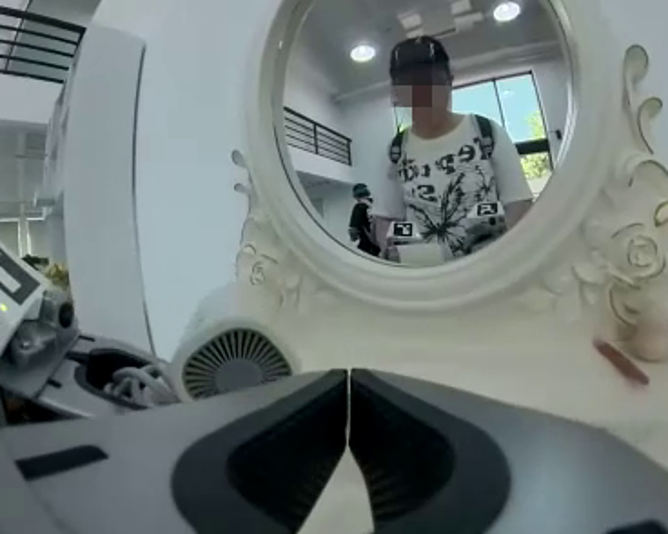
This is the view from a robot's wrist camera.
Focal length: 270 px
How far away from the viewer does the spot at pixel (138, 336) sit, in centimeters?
90.3
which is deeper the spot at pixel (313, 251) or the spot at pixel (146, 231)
spot at pixel (146, 231)
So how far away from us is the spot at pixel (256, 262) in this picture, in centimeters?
45.7
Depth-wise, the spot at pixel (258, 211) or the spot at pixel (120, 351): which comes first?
spot at pixel (120, 351)
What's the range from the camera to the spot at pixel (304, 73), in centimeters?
41.7
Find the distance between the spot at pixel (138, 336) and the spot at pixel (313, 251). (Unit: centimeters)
90.7
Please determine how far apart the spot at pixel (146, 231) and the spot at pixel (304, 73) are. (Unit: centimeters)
75.4
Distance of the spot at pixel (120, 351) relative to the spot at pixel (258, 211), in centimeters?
31.5
